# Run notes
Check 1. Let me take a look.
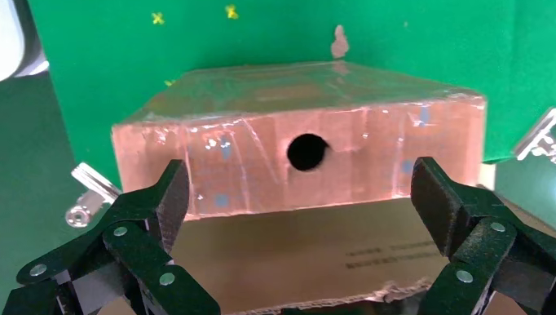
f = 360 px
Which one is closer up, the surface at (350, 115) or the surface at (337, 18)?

surface at (350, 115)

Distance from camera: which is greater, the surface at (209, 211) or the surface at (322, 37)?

surface at (322, 37)

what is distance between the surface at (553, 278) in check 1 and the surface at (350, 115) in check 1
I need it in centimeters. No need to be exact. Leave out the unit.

9

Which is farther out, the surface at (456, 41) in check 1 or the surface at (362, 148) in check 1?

surface at (456, 41) in check 1

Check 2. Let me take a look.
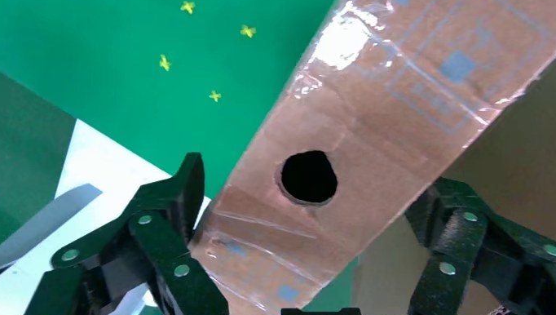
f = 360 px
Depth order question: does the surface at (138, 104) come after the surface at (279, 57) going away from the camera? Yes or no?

yes

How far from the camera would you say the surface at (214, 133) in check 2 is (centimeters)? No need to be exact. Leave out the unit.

39

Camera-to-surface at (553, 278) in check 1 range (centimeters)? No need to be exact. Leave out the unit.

9

